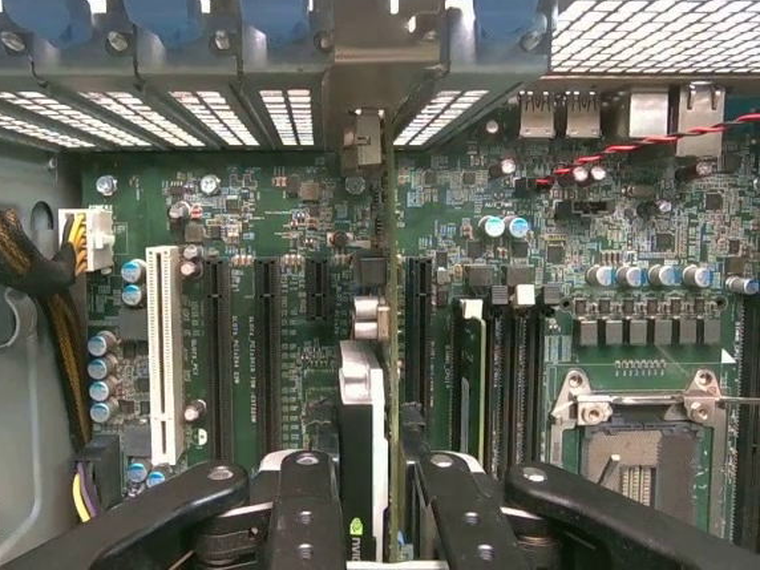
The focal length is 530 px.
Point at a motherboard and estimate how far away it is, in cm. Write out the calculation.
Pixel: (569, 320)
Endpoints: (86, 285), (744, 331)
Size in pixels = √((744 − 86)² + (331 − 285)²) = 660 px
Real size ≈ 27.5 cm
Depth = focal length × real size / size in pixels = 530 × 27.5 / 660 = 22.1 cm
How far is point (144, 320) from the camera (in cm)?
20.8
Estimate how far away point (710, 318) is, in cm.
21.7
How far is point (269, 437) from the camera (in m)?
0.217
